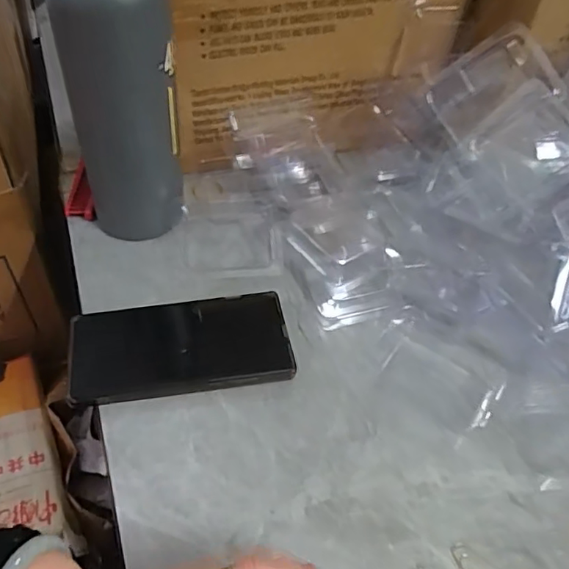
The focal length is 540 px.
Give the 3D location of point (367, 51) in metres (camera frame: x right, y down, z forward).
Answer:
(0.074, -0.213, 0.508)

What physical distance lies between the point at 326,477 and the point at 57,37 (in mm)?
358

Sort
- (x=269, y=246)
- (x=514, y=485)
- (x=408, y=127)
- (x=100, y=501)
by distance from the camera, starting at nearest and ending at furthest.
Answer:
(x=514, y=485)
(x=269, y=246)
(x=408, y=127)
(x=100, y=501)

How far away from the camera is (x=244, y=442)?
0.365 metres

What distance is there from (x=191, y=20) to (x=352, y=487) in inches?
14.70

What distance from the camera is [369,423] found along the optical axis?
385 millimetres

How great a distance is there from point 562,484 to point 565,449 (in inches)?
0.97

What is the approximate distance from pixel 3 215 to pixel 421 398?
447 mm

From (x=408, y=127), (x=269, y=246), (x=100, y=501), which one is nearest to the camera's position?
(x=269, y=246)

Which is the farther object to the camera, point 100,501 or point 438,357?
point 100,501

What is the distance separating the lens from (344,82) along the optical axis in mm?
530

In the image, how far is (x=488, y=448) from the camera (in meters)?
0.383

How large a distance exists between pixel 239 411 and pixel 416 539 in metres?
0.134

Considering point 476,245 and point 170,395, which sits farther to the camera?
point 476,245

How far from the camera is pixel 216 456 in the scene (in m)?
0.355

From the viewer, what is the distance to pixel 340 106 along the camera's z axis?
21.60 inches

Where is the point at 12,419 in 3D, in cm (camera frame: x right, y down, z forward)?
(-33.6, 16.7, 62.9)

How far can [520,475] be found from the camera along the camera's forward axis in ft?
1.226

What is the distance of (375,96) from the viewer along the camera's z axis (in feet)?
1.790

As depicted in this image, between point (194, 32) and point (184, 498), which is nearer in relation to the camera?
point (184, 498)

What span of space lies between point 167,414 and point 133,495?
0.060 meters

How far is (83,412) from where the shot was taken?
2.247ft

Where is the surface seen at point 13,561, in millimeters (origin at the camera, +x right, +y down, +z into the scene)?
(-142, 145, 267)
